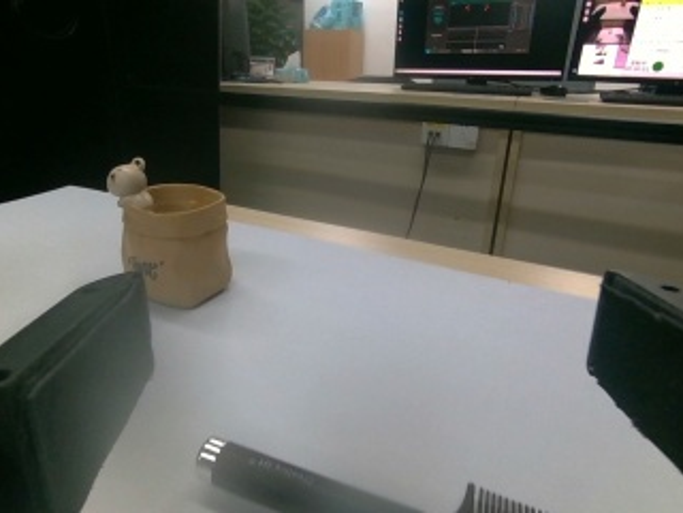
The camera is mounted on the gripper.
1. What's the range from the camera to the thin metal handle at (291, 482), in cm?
18.6 centimeters
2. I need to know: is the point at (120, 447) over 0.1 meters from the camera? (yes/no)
yes
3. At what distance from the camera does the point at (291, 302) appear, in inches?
14.1 inches
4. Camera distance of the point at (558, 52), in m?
1.547 meters
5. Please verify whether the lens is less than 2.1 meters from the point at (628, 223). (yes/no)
yes
